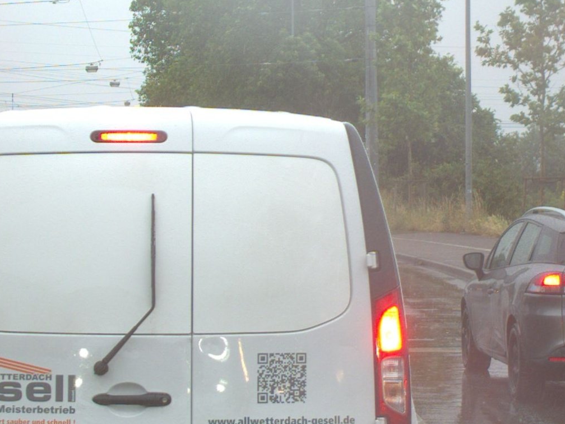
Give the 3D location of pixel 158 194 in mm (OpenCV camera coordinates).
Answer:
(-373, -53, 5806)

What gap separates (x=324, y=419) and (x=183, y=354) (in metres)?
0.47

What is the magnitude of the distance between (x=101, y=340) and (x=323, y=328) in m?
0.67

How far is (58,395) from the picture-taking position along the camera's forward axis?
18.8 feet

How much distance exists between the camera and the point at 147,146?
5864 mm

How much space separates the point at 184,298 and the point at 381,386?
0.66m

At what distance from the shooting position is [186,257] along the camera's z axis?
5.77 m

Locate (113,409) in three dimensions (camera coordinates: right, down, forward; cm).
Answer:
(-51, 59, 576)

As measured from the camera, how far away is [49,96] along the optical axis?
18.9 ft

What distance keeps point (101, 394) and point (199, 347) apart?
12.9 inches

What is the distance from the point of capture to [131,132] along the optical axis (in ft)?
19.2

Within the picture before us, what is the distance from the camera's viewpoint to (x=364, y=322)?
5.85 m

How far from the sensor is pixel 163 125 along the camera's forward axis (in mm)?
5871

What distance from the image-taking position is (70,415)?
571cm

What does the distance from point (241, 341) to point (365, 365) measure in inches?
15.6

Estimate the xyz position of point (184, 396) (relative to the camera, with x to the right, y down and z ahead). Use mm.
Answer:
(-293, 548, 5743)

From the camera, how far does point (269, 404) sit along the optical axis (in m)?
5.76

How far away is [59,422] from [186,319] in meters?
0.49
